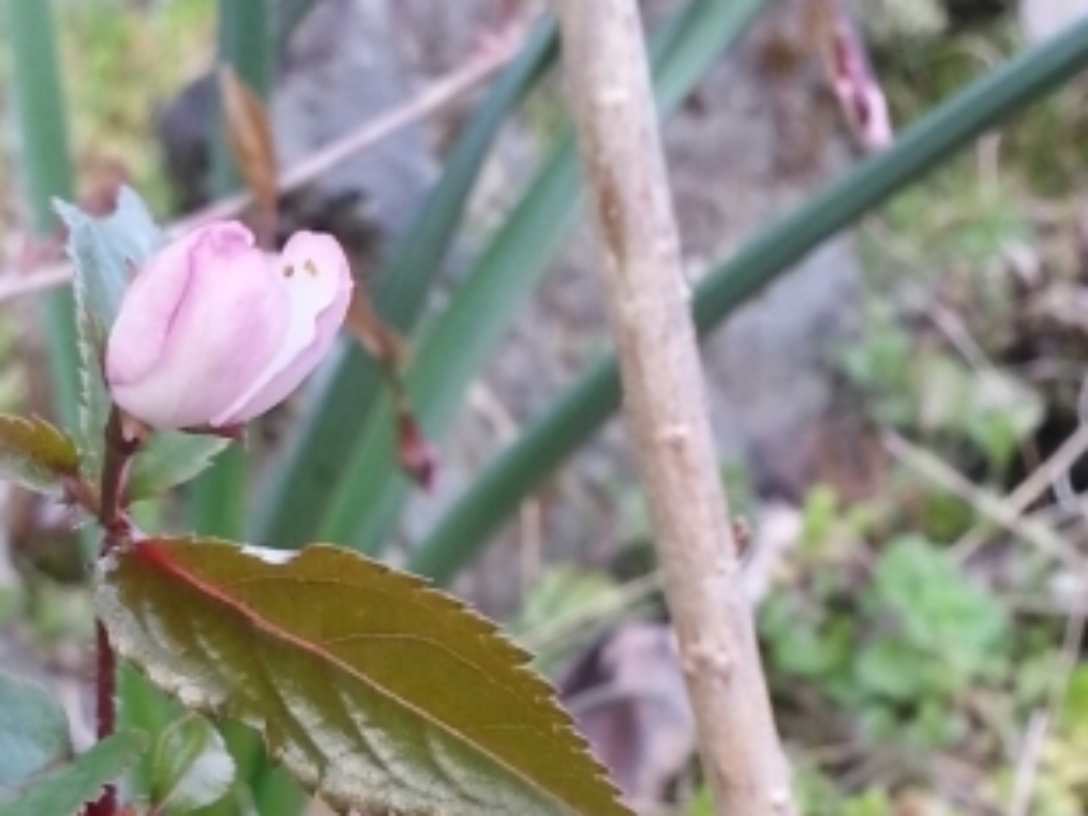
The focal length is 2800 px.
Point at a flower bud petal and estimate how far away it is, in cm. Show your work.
Position in the image: (225, 327)
Opposite edges: (110, 386), (344, 260)
Size in pixels = sqrt((344 - 110)^2 + (386 - 260)^2) = 266 px
Actual size: about 2.4 cm
Distance = focal length * actual size / size in pixels = 2800 * 2.4 / 266 = 25.3 cm
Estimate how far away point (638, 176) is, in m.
0.335
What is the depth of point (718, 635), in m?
0.334
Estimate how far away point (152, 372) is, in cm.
25.8
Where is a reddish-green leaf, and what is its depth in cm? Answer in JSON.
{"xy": [379, 695], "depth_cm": 26.2}
